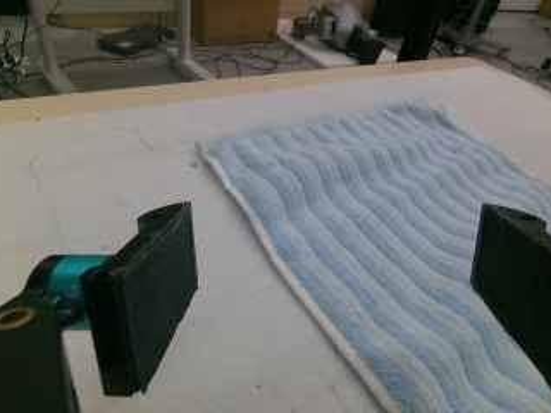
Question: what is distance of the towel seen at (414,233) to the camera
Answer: 24.3 cm.

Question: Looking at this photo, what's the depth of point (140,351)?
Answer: 7.1 cm.

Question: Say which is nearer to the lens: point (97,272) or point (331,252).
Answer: Point (97,272).

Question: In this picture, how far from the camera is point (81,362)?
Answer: 15.6 cm.

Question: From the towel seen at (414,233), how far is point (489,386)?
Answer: 10.1 cm.

